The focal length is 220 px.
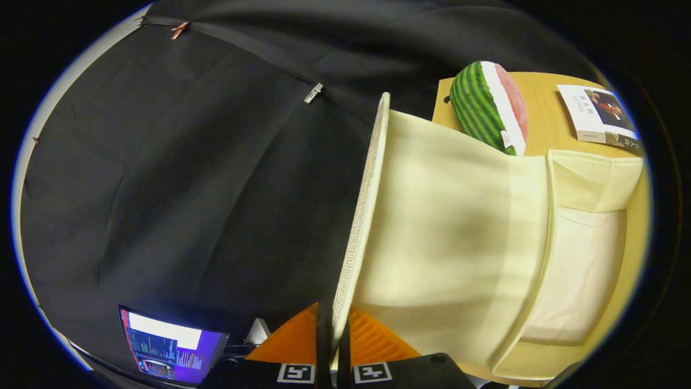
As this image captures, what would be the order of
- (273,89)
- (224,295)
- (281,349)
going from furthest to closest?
(273,89), (224,295), (281,349)

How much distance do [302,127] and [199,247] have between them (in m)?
0.60

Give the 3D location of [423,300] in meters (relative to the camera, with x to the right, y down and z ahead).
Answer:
(0.071, 0.105, 0.165)

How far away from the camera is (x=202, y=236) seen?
0.58 metres

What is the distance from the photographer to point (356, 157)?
0.90m

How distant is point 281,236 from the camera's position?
2.382ft

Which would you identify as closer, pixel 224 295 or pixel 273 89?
pixel 224 295

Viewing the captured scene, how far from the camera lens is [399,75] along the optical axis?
0.69m

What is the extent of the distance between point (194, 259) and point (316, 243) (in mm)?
445

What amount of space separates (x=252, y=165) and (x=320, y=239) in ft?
1.30

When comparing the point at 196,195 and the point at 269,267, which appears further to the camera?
the point at 269,267

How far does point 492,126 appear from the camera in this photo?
328 mm

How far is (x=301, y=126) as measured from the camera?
2.537 feet

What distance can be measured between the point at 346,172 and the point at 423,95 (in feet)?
1.59

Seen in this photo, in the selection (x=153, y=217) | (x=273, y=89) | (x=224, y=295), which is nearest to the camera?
(x=153, y=217)

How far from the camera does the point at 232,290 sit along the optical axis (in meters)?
0.61

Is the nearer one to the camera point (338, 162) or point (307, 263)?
point (307, 263)

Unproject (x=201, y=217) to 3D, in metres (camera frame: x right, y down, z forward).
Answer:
(-0.449, 0.072, 0.579)

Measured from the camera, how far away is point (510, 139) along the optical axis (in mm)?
304

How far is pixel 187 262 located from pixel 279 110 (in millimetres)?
676

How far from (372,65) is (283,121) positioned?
0.41 meters

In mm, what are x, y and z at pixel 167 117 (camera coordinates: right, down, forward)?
(-553, -303, 484)

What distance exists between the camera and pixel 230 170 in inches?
24.93
